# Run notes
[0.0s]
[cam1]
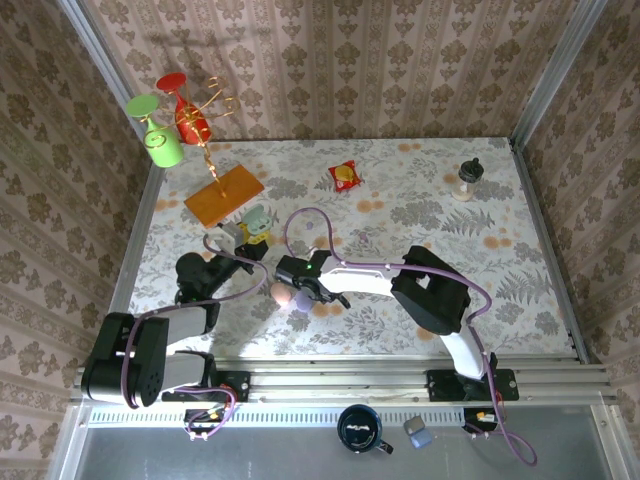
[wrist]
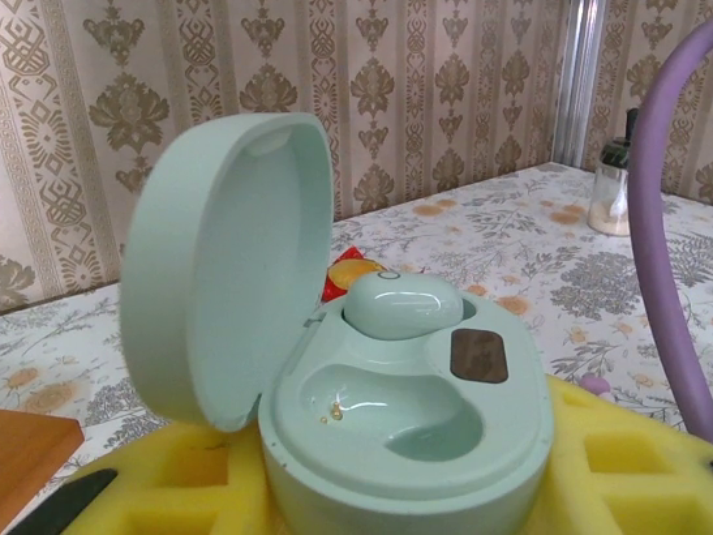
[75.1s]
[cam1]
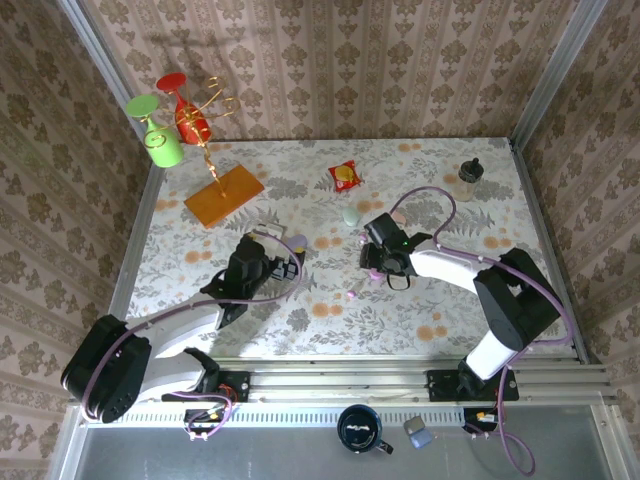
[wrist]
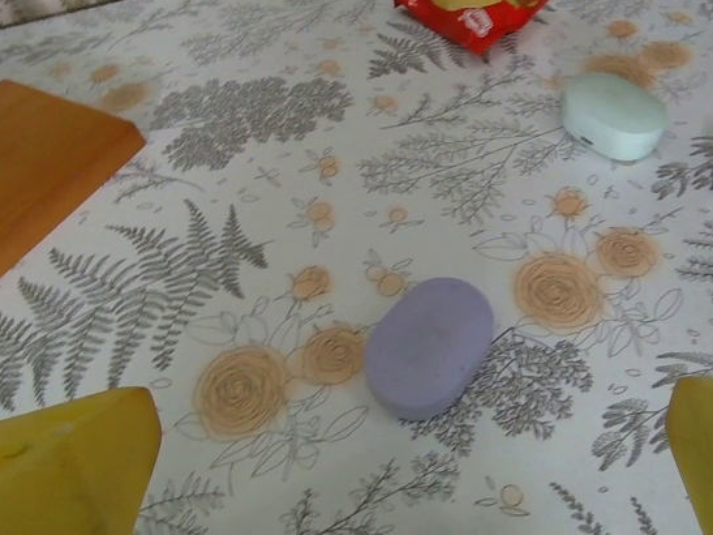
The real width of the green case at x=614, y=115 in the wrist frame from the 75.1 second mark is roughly 5.8 cm.
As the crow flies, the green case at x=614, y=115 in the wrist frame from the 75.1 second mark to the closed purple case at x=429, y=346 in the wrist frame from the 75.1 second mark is 16.6 cm.
